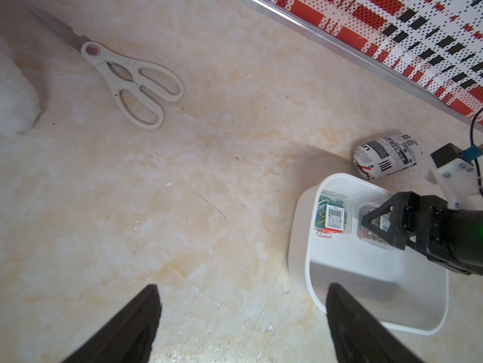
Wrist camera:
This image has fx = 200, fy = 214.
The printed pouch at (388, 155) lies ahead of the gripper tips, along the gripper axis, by 26.3 centimeters.
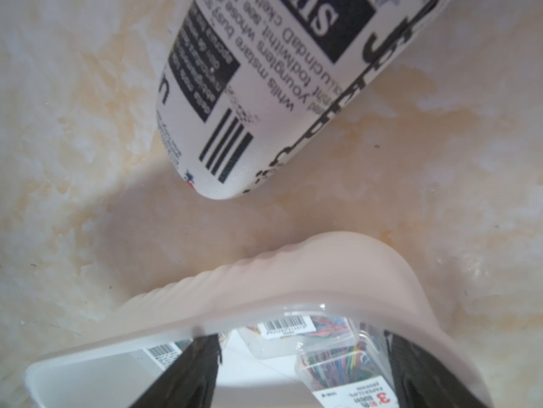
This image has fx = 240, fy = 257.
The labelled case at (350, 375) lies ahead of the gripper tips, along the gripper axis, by 3.3 centimeters.
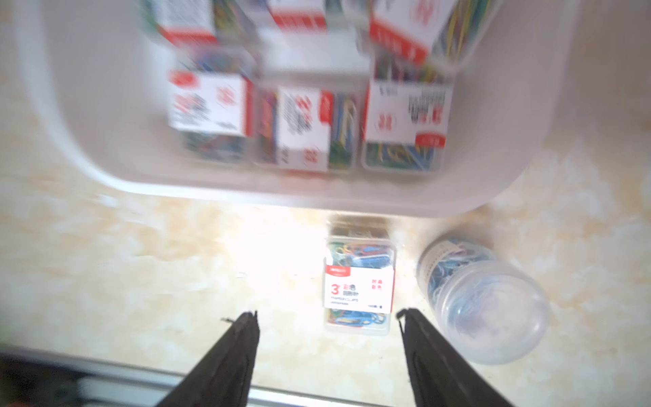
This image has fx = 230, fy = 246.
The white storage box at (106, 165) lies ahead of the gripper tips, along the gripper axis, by 5.5 centimeters.
